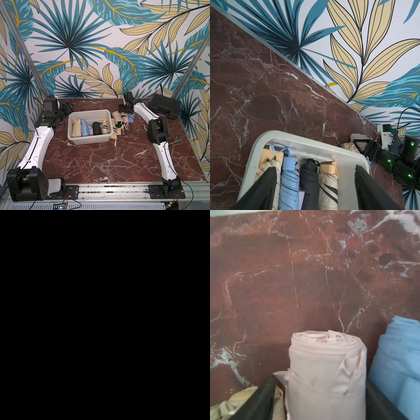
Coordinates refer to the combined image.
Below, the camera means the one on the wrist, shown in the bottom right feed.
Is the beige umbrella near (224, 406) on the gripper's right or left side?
Left.

